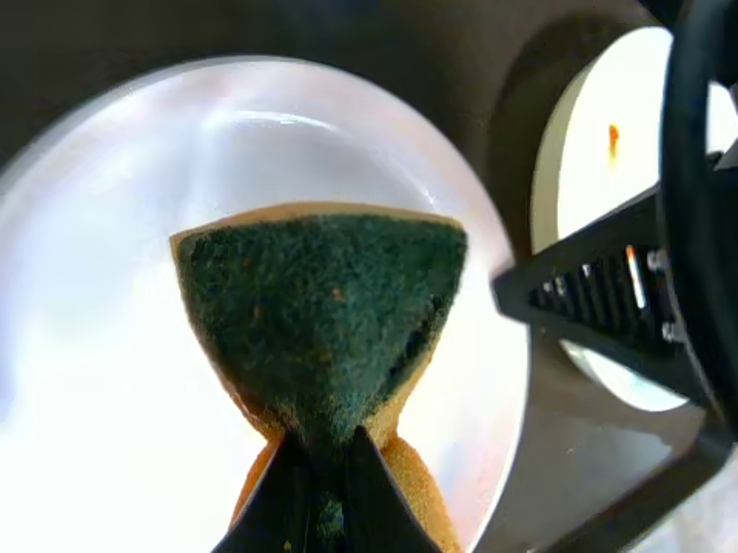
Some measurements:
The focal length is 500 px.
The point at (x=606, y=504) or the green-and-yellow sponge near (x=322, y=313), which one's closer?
The green-and-yellow sponge near (x=322, y=313)

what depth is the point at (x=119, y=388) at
Roughly 14.2 centimetres

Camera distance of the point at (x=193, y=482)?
Roughly 15.0 centimetres

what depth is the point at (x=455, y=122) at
Roughly 21.1 centimetres

